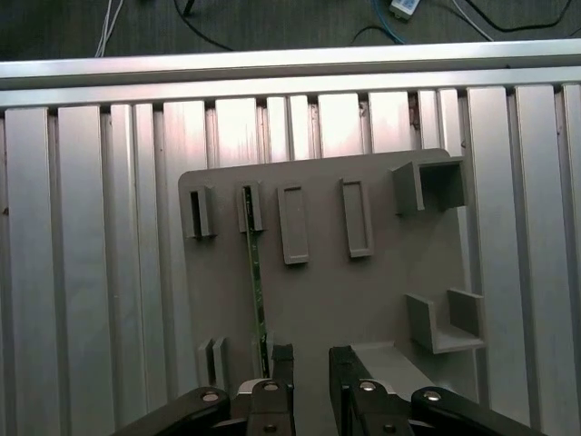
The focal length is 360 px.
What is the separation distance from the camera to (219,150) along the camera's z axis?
0.903 ft

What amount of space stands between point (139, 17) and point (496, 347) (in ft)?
4.201

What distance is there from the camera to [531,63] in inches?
11.33

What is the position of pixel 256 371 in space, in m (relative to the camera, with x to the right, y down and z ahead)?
(-0.023, 0.103, 0.251)

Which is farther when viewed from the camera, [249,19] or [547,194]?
[249,19]

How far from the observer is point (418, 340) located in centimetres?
25.4

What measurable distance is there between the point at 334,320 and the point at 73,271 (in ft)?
0.650

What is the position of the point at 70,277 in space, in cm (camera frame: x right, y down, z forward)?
(-16.4, 4.1, 26.7)

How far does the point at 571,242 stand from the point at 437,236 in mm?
114

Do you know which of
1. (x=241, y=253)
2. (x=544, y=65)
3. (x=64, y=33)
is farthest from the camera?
(x=64, y=33)

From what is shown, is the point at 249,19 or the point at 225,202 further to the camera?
the point at 249,19

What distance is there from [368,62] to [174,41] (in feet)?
3.378

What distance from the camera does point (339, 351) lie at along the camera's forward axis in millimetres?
145

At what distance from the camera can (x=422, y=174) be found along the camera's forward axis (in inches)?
10.10

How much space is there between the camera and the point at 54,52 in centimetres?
110.6

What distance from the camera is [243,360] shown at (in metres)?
0.263

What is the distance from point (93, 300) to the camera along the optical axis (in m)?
0.267

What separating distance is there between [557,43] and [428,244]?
0.638ft

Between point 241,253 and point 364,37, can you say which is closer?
point 241,253

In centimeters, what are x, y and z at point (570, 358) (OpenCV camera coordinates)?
(22.0, 10.6, 27.8)

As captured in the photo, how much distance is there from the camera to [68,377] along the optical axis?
0.265 m

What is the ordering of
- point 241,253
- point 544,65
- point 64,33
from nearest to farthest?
point 241,253, point 544,65, point 64,33

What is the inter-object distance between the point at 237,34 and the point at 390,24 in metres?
0.490
